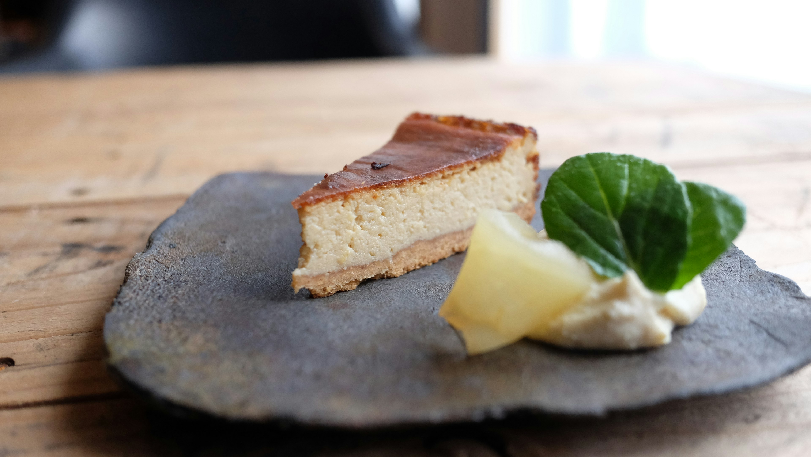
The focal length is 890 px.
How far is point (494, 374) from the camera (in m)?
0.21
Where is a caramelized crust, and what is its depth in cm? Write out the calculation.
Position in the image: (419, 154)
Edge pixels: (293, 202), (534, 130)
Size in pixels = √((534 - 293)² + (202 - 130)²) = 252 px
Physical size ≈ 8.2 cm
Depth = focal length × physical size / size in pixels = 890 × 8.2 / 252 = 29.0 cm
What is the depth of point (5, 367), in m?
0.23
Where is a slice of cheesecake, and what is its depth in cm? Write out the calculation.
Position in the image: (412, 201)
Edge pixels: (293, 271), (536, 135)
Size in pixels = √((536 - 293)² + (271 - 135)²) = 278 px
Physical size ≈ 8.8 cm
Depth = focal length × physical size / size in pixels = 890 × 8.8 / 278 = 28.2 cm
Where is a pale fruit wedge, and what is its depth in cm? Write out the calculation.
Position in the image: (512, 283)
Edge pixels: (454, 326), (561, 244)
Size in pixels = √((561 - 454)² + (326 - 244)²) = 135 px
Physical size ≈ 3.4 cm
Depth = focal length × physical size / size in pixels = 890 × 3.4 / 135 = 22.4 cm
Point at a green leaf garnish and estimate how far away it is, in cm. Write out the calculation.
Position in the image: (638, 219)
Edge pixels: (544, 194), (731, 241)
Size in pixels = √((731 - 544)² + (241 - 194)²) = 193 px
Physical size ≈ 5.0 cm
Depth = focal length × physical size / size in pixels = 890 × 5.0 / 193 = 23.1 cm
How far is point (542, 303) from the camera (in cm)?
22.3
